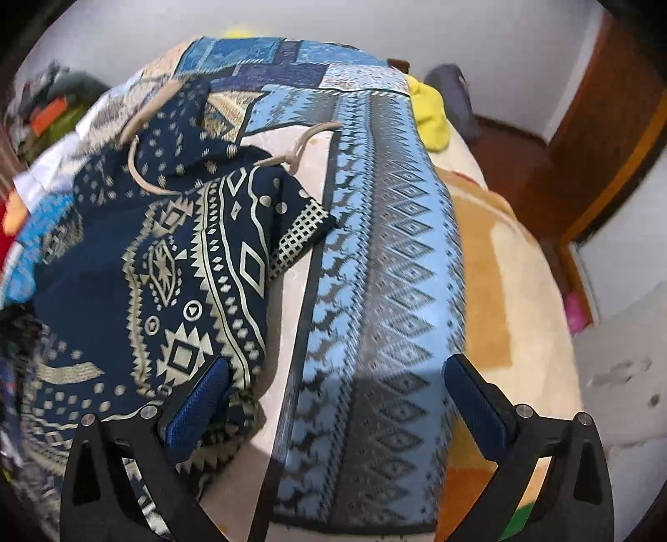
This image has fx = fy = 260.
Input: Find the distance between the yellow cloth seen at x=431, y=116 and the camera. [centimetres]
Output: 26.8 cm
Input: Tell me which of the spot at x=444, y=273 and the spot at x=229, y=351 sits nearer to the lens.
Output: The spot at x=229, y=351
Input: depth from camera for the spot at x=511, y=272
[centimetres]
Output: 13.5 cm
Input: Is the spot at x=491, y=166 nearer to the camera than the spot at x=519, y=219, or the other way round?
Output: The spot at x=519, y=219
Input: Give the depth of the spot at x=216, y=442 relative to the camera. [centimetres]
Output: 9.3 cm
Input: Tell me the distance from the camera to the spot at x=440, y=91. [centimetres]
Output: 96.7 cm
